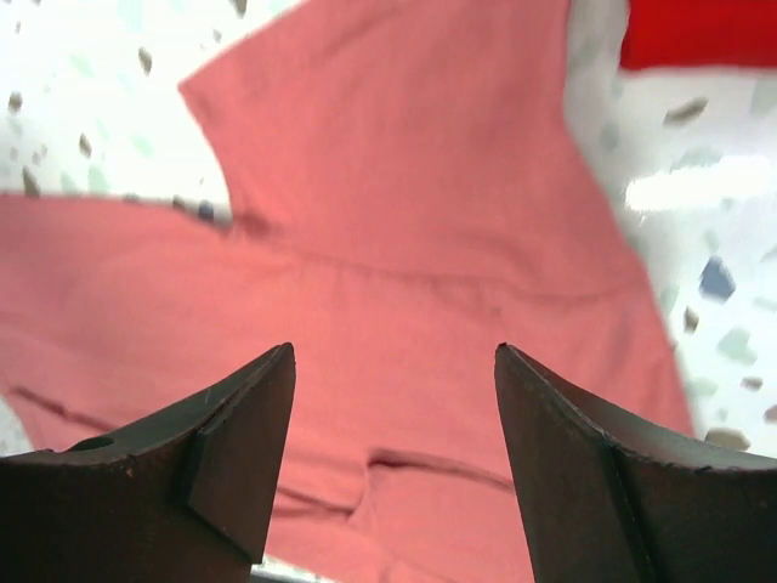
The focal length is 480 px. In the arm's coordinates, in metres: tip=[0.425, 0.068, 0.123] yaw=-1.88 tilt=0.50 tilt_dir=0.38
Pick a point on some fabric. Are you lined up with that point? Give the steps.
Fabric: pixel (425, 224)
Spot straight below the gripper: (468, 233)
Gap right in the image: about -0.023 m
Gap up in the image: about 0.002 m
Image right, in the arm's axes = (cos(yaw), sin(yaw)) = (cos(-1.88), sin(-1.88)) = (-0.304, -0.953)
Image up, in the arm's axes = (-sin(yaw), cos(yaw)) = (0.953, -0.304)
Move = gap right * image right + gap up * image up = -0.023 * (-0.304, -0.953) + 0.002 * (0.953, -0.304) = (0.009, 0.021) m
Goal = tip + move = (0.425, 0.068) + (0.009, 0.021) = (0.434, 0.089) m
Distance to move = sqrt(0.009^2 + 0.021^2) = 0.023 m
Lined up (within 0.02 m)? 0.023 >= 0.02, so no
